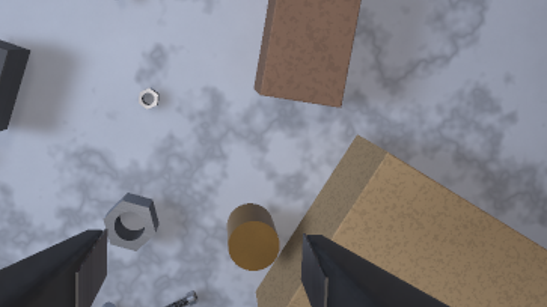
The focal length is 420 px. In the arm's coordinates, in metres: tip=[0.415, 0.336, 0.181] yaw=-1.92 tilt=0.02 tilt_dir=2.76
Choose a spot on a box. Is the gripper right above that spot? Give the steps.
Box: pixel (309, 33)
Going straight down, the gripper lands at: (211, 154)
Offset right in the image: about 0.055 m
Offset up in the image: about 0.085 m
Image right, in the arm's axes = (cos(yaw), sin(yaw)) = (cos(-1.92), sin(-1.92)) = (-0.342, -0.940)
Image up, in the arm's axes = (-sin(yaw), cos(yaw)) = (0.940, -0.342)
Move = offset right * image right + offset up * image up = 0.055 * (-0.342, -0.940) + 0.085 * (0.940, -0.342) = (0.061, -0.081) m
Target = tip + move = (0.415, 0.336) + (0.061, -0.081) = (0.476, 0.255) m
Length of the move = sqrt(0.061^2 + (-0.081)^2) = 0.101 m
Lined up (within 0.02 m)? 0.101 >= 0.02, so no
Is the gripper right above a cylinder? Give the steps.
Cylinder: pixel (252, 237)
Going straight down, the gripper lands at: (211, 154)
Offset right in the image: about 0.028 m
Offset up in the image: about -0.046 m
Image right, in the arm's axes = (cos(yaw), sin(yaw)) = (cos(-1.92), sin(-1.92)) = (-0.342, -0.940)
Image up, in the arm's axes = (-sin(yaw), cos(yaw)) = (0.940, -0.342)
Move = offset right * image right + offset up * image up = 0.028 * (-0.342, -0.940) + (-0.046) * (0.940, -0.342) = (-0.053, -0.011) m
Target = tip + move = (0.415, 0.336) + (-0.053, -0.011) = (0.362, 0.325) m
Length of the move = sqrt((-0.053)^2 + (-0.011)^2) = 0.054 m
Lined up (within 0.02 m)? 0.054 >= 0.02, so no
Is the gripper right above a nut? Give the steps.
Nut: pixel (142, 100)
Going straight down, the gripper lands at: (211, 154)
Offset right in the image: about -0.049 m
Offset up in the image: about 0.039 m
Image right, in the arm's axes = (cos(yaw), sin(yaw)) = (cos(-1.92), sin(-1.92)) = (-0.342, -0.940)
Image up, in the arm's axes = (-sin(yaw), cos(yaw)) = (0.940, -0.342)
Move = offset right * image right + offset up * image up = -0.049 * (-0.342, -0.940) + 0.039 * (0.940, -0.342) = (0.053, 0.033) m
Target = tip + move = (0.415, 0.336) + (0.053, 0.033) = (0.468, 0.369) m
Length of the move = sqrt(0.053^2 + 0.033^2) = 0.062 m
Lined up (within 0.02 m)? 0.062 >= 0.02, so no
